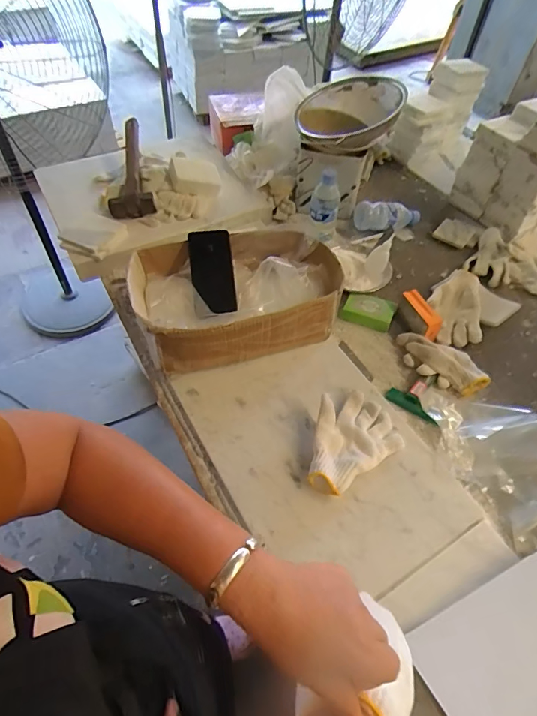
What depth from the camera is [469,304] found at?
81.5 cm

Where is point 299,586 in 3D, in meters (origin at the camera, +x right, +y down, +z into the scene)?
(0.022, 0.162, 0.297)

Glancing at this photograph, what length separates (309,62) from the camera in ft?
6.891

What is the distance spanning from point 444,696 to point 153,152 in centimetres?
115.0

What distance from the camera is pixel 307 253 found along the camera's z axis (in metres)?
0.796

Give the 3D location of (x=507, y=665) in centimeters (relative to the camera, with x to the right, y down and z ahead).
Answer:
(26.1, 33.6, 45.9)

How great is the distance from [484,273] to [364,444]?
1.667ft

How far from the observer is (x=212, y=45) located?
1.782 meters

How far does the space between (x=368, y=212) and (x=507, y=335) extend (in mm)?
392

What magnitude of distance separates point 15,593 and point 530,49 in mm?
2955

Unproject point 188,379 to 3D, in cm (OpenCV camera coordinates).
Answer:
(-13.8, 3.7, 72.3)

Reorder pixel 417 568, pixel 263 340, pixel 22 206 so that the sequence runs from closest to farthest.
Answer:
pixel 417 568 < pixel 263 340 < pixel 22 206

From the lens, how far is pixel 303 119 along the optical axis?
3.041 feet

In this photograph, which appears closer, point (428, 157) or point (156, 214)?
point (156, 214)

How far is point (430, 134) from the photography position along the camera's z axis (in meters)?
1.066

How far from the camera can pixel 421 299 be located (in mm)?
776

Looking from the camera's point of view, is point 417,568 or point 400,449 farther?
point 400,449

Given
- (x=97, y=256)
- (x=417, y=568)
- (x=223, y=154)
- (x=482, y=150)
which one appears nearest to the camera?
(x=417, y=568)

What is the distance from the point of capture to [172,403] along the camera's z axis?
71.3 centimetres

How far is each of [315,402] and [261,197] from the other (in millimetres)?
528

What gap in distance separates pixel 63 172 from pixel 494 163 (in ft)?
3.145

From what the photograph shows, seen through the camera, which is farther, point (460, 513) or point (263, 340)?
point (263, 340)

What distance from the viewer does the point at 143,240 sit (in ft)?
2.921
